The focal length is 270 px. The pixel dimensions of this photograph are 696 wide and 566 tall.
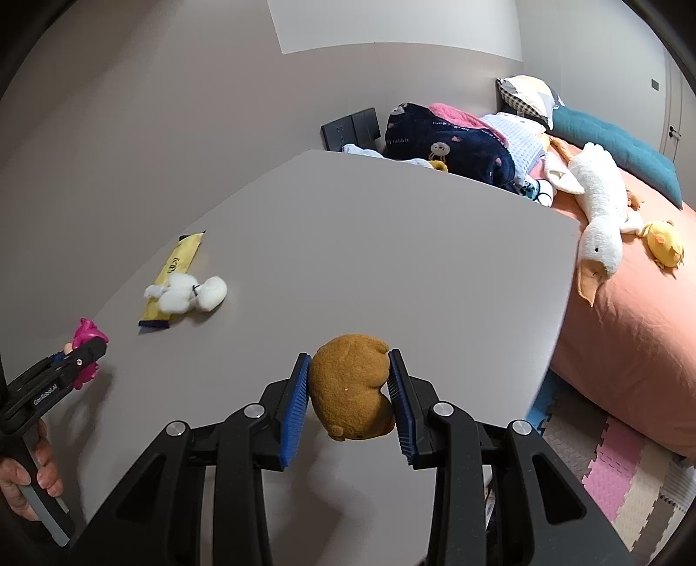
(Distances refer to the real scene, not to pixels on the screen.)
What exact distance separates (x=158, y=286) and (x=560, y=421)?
44.95 inches

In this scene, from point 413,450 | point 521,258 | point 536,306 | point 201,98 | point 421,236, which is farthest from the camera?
point 201,98

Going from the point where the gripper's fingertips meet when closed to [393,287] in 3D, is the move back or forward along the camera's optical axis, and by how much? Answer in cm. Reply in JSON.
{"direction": "forward", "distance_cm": 9.0}

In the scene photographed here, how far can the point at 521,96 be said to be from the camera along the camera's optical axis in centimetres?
99.5

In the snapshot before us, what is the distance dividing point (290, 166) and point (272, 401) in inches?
18.21

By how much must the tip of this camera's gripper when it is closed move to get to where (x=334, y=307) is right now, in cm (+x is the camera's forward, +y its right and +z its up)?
(8.8, -1.3, 2.5)

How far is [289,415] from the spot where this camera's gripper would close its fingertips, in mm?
58

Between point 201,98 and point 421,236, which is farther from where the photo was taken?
point 201,98

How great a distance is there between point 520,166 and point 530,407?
734mm

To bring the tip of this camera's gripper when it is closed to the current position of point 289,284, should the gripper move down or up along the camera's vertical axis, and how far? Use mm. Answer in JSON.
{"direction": "up", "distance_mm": 44}

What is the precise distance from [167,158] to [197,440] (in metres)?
0.42

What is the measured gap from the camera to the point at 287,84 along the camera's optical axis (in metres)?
0.38

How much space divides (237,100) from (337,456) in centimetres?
50.0

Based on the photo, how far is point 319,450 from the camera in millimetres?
146

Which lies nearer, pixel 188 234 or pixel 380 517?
pixel 380 517

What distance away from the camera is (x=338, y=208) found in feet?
1.03

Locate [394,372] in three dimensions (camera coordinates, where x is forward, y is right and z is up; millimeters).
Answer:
(100, 18, -30)

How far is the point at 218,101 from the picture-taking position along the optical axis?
31.1cm

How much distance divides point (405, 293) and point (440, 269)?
0.134 feet

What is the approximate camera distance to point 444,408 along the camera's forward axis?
74 mm

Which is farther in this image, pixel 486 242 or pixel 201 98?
pixel 201 98

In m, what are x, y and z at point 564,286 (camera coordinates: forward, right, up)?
(0.182, 0.192, 0.006)

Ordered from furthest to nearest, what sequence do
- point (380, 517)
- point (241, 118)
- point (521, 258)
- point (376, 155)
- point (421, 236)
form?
point (376, 155) → point (241, 118) → point (421, 236) → point (521, 258) → point (380, 517)

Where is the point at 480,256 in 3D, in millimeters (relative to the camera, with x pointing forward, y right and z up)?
(223, 119, 34)

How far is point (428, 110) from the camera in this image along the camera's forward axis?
0.49m

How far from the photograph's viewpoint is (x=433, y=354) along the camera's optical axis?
0.17 metres

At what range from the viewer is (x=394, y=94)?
572mm
